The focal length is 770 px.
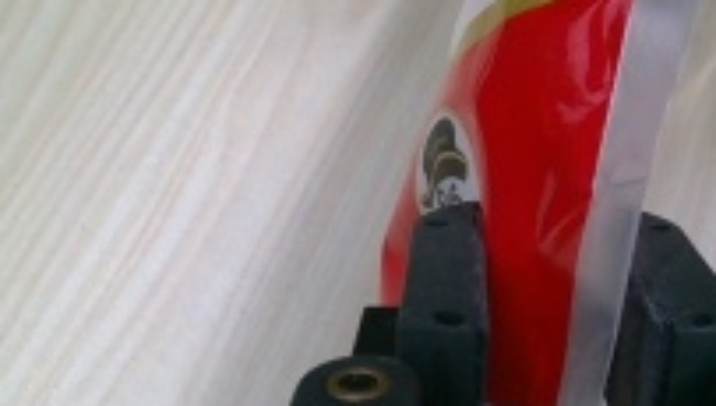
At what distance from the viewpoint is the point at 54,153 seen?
12.61 inches

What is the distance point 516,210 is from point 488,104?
0.065 ft

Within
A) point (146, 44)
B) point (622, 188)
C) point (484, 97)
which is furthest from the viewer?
point (146, 44)

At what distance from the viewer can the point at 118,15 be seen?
0.347 meters

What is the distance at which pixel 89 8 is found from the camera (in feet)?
1.146

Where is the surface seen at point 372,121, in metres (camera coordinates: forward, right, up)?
(0.317, 0.007, 0.032)

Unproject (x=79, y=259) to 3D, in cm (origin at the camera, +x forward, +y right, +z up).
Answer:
(30.0, -9.9, -2.2)

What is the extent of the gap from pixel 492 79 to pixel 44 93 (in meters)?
0.258

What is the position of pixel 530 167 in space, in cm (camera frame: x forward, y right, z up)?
(10.4, 2.4, 0.5)

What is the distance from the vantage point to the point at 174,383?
0.277m

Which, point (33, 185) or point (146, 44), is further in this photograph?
point (146, 44)

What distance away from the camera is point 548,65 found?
103 millimetres

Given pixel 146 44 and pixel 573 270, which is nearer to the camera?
pixel 573 270

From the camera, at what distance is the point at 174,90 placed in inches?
12.98

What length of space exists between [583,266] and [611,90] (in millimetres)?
22

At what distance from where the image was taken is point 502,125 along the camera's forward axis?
113 millimetres

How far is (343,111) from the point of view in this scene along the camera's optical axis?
32.0 centimetres

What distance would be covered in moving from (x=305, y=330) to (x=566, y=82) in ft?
0.650

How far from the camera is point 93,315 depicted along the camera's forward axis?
290 millimetres

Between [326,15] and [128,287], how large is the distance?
0.139 m

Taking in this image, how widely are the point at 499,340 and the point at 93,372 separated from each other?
21.0 cm

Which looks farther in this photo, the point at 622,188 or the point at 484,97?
the point at 484,97

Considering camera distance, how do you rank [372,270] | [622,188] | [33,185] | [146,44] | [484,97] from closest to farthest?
[622,188] → [484,97] → [372,270] → [33,185] → [146,44]
